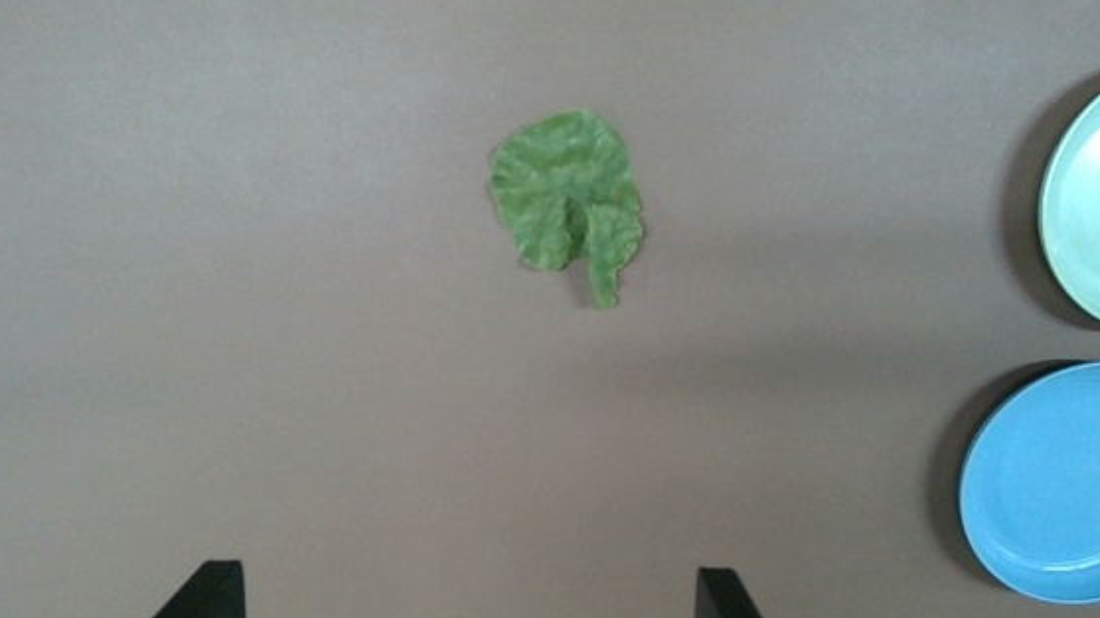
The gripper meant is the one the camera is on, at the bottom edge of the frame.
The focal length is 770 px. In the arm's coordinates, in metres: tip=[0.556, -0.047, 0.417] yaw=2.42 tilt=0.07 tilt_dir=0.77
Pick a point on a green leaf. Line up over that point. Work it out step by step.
Green leaf: at (563, 184)
Going straight down, the gripper lands at: (508, 312)
Error right in the image ≈ 0.041 m
Error up in the image ≈ 0.094 m
Image right, in the arm's axes = (cos(yaw), sin(yaw)) = (cos(2.42), sin(2.42)) = (-0.751, 0.661)
Image up, in the arm's axes = (-sin(yaw), cos(yaw)) = (-0.661, -0.751)
Move = error right · image right + error up · image up = 0.041 · (-0.751, 0.661) + 0.094 · (-0.661, -0.751) = (-0.093, -0.043) m
Goal = tip + move = (0.556, -0.047) + (-0.093, -0.043) = (0.463, -0.090) m
Distance to move = √((-0.093)² + (-0.043)²) = 0.102 m
Already lined up (within 0.02 m)? 0.102 ≥ 0.02, so no
